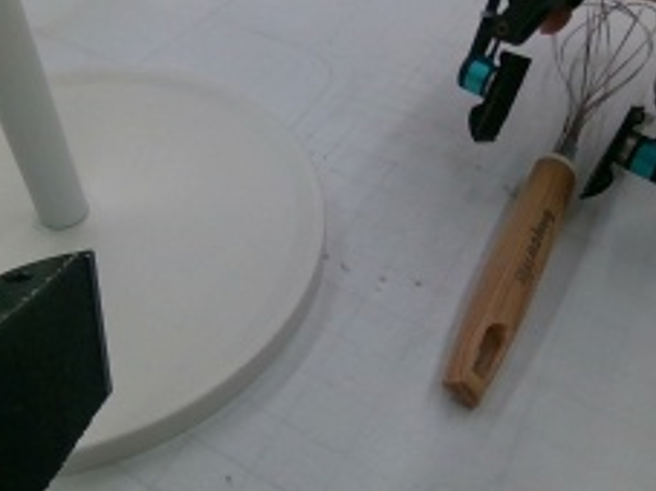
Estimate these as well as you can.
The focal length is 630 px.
For a 51 mm opening, is the wooden handle narrow enough? (yes/no)
yes
Okay, the whisk at <605, 47> versus the wooden handle: which one's closer to the camera? Answer in a sentence.
Depth-wise, of the whisk at <605, 47> and the wooden handle, the nearer is the wooden handle.
Distance from the wooden handle at <521, 252> to the whisk at <605, 47>? Answer in a sentence.
Measured point to point, the whisk at <605, 47> and the wooden handle at <521, 252> are 218 mm apart.
